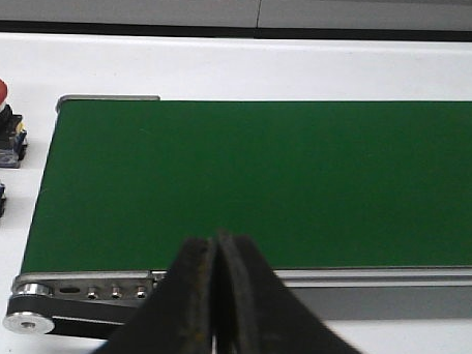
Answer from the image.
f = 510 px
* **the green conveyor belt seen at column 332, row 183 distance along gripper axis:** 22.8 centimetres
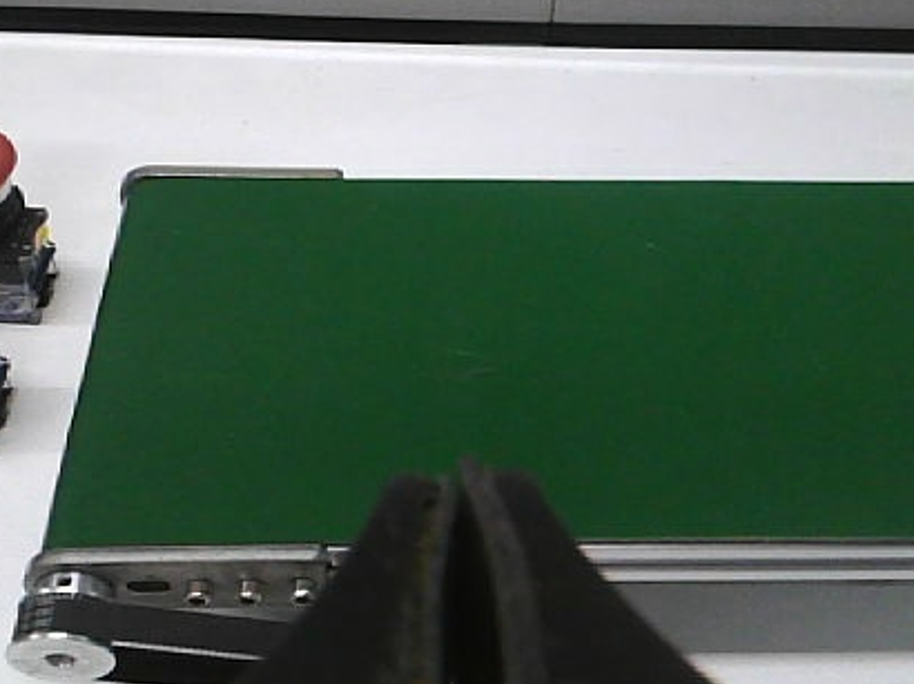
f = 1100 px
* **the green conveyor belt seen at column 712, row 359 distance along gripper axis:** 22.7 centimetres
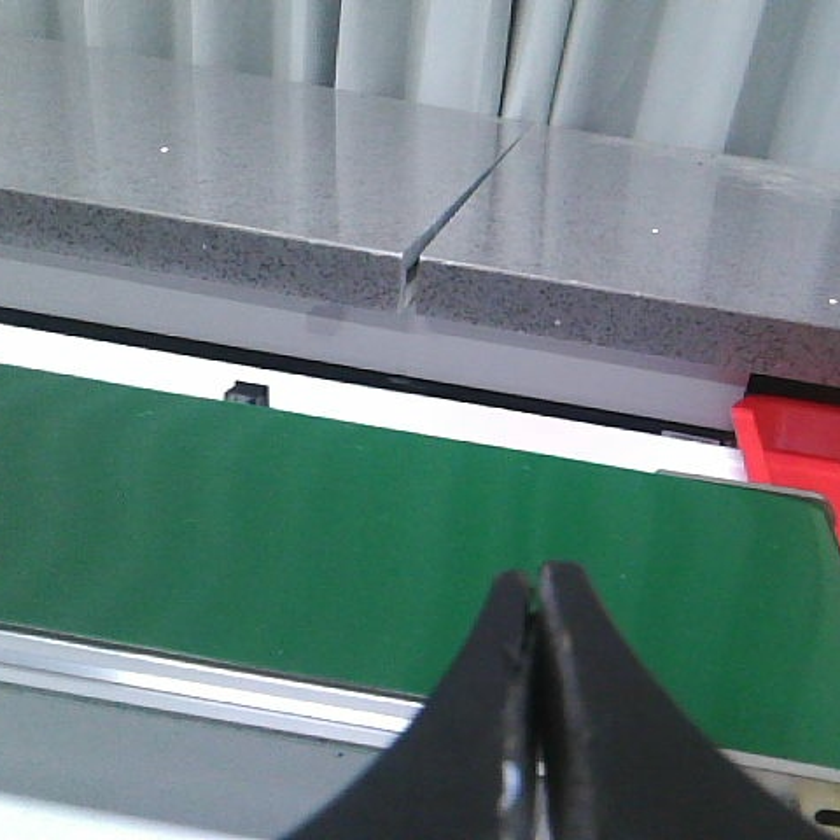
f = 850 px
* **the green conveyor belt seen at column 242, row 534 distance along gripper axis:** 16.5 centimetres
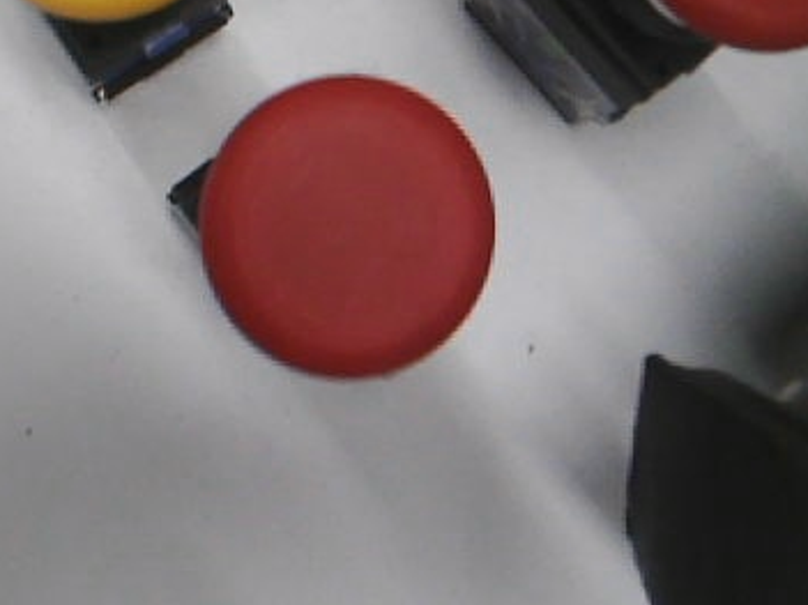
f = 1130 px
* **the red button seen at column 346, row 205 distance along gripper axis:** 3.7 centimetres
